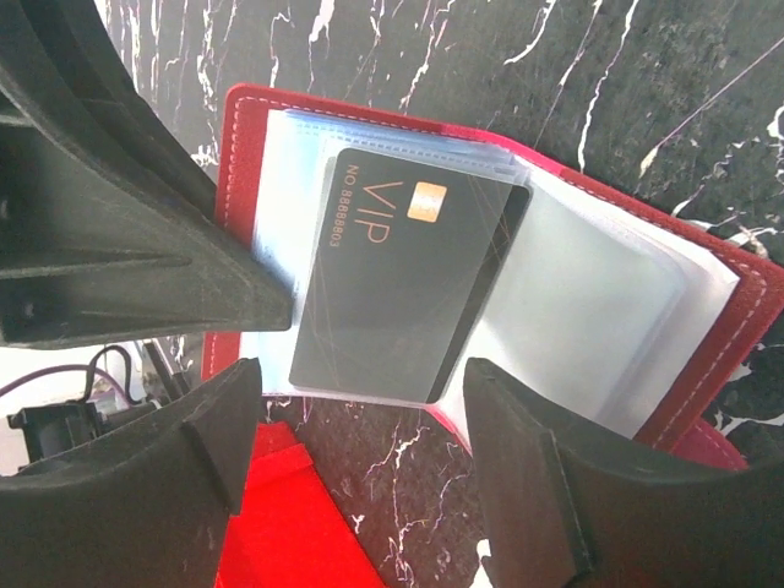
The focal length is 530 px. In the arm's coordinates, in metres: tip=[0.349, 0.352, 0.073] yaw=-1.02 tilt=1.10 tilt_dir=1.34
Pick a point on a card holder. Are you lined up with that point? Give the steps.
Card holder: pixel (762, 287)
Spot straight below the gripper: (443, 348)
Gap right in the picture ~ 0.079 m
Gap up in the picture ~ 0.029 m
Picture right, in the arm's axes = (cos(yaw), sin(yaw)) = (cos(-1.02), sin(-1.02)) = (0.523, -0.852)
Picture up, in the arm's axes = (-sin(yaw), cos(yaw)) = (0.852, 0.523)
Move = gap right * picture right + gap up * picture up = 0.079 * (0.523, -0.852) + 0.029 * (0.852, 0.523) = (0.066, -0.052) m
Goal = tip + move = (0.349, 0.352) + (0.066, -0.052) = (0.415, 0.300) m
Length of the move = sqrt(0.066**2 + (-0.052)**2) = 0.084 m
Lined up (within 0.02 m)? 0.084 >= 0.02, so no
